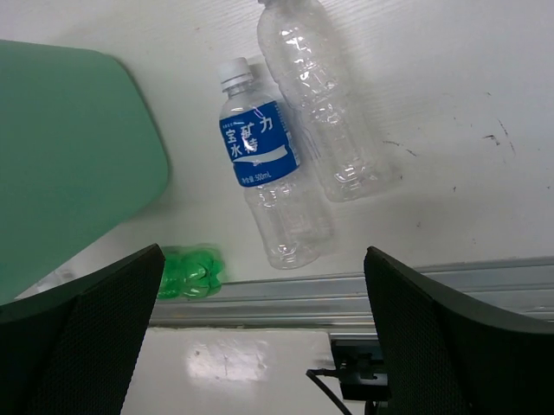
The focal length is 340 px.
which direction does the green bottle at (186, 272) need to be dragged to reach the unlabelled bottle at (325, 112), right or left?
right
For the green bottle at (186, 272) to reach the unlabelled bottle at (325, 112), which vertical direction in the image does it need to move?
up
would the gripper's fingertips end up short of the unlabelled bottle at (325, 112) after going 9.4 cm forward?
yes
